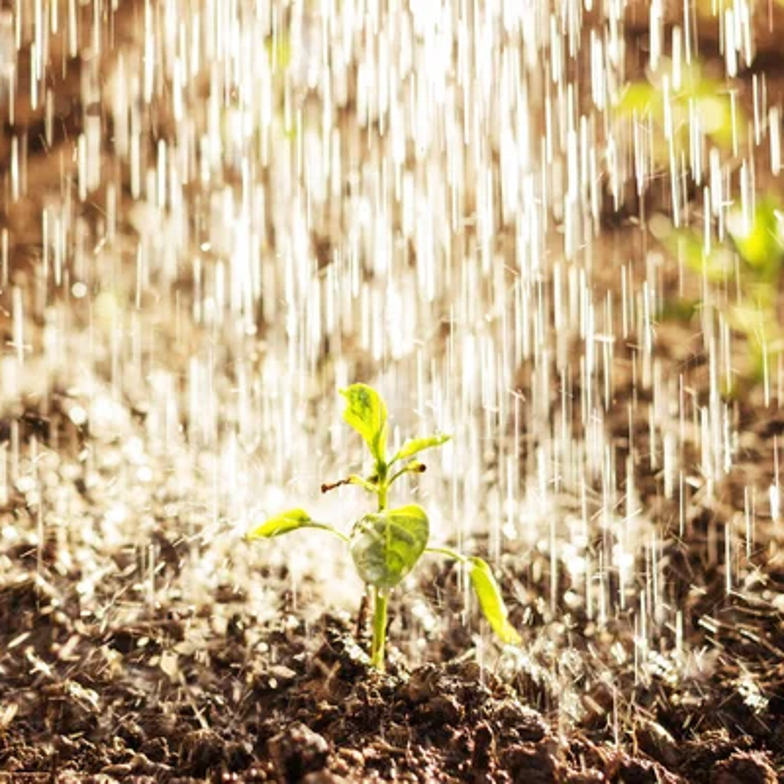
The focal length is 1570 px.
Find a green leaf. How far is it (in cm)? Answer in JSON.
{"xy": [389, 545], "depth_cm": 74.2}
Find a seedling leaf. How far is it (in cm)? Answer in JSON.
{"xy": [289, 526], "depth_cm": 78.1}
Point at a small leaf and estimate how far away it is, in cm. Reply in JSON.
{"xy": [492, 602], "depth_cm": 75.7}
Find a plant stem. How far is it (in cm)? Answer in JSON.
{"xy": [379, 630], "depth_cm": 79.4}
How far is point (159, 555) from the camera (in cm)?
93.5
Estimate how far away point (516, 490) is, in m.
1.023
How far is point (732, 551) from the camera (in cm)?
95.7
